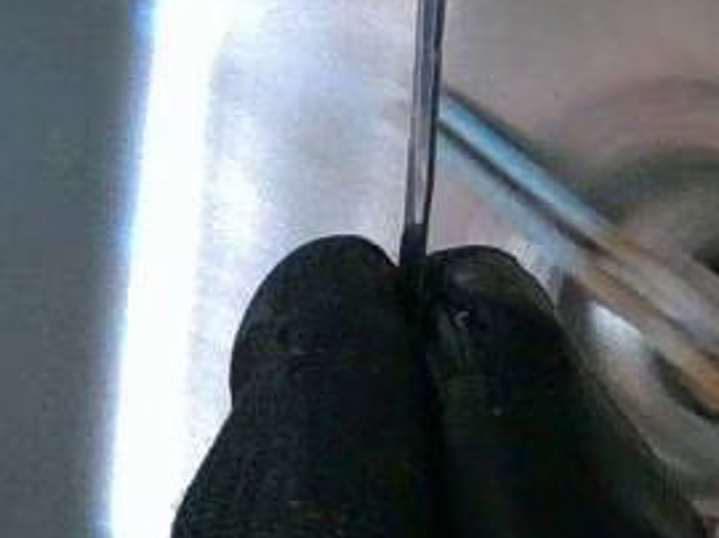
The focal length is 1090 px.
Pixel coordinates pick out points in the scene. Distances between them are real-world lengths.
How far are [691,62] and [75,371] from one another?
21.0 cm

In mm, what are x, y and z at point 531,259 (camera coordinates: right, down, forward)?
(44, -2, 281)

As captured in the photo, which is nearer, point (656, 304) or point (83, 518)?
point (656, 304)

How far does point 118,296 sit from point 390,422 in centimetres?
29.4

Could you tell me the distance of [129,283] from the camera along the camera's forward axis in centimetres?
35.3

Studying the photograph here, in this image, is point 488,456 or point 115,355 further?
point 115,355

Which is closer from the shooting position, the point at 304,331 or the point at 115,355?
the point at 304,331

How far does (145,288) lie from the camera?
0.355 metres

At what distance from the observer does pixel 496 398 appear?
0.229ft

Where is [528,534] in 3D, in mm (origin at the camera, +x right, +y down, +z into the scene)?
(9, 15, 62)

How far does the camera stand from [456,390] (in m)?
0.073

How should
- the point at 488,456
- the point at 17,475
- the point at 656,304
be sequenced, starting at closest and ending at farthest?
the point at 488,456, the point at 656,304, the point at 17,475

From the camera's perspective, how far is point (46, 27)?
32.2 cm

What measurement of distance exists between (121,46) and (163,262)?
0.236 ft

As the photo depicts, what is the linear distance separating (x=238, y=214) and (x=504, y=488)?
293mm

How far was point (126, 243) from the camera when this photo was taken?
0.350 metres

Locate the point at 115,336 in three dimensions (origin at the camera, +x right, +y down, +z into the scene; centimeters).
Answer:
(-8.1, 2.2, 35.3)

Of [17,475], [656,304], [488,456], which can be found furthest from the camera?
[17,475]

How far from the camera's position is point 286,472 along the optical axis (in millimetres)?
65

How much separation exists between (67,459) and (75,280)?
0.058 meters

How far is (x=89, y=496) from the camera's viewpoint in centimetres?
35.0

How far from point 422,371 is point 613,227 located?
0.645 feet

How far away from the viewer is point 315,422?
0.068m
